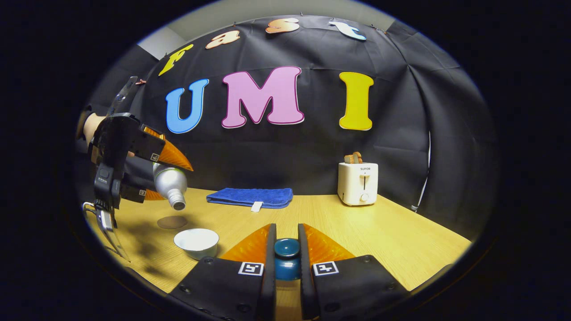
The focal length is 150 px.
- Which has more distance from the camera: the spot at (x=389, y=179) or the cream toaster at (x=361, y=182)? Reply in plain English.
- That's the spot at (x=389, y=179).
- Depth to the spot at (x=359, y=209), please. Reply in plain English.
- Depth: 430 mm.
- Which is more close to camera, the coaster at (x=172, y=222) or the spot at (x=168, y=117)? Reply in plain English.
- Should be the coaster at (x=172, y=222).
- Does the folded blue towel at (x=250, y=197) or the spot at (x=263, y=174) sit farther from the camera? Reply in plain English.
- The spot at (x=263, y=174) lies farther out.
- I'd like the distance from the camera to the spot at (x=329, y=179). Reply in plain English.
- That's 656 mm.
